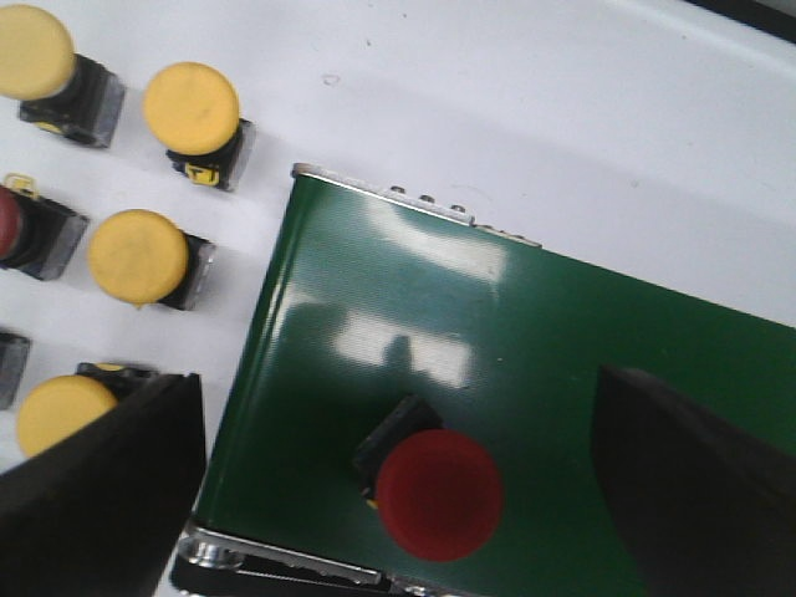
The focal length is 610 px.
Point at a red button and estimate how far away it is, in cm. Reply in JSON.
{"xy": [438, 485], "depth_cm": 18.0}
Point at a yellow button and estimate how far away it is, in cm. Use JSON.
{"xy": [192, 111], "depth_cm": 24.9}
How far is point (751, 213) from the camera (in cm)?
35.9
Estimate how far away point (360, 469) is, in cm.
24.3
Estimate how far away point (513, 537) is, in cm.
25.8
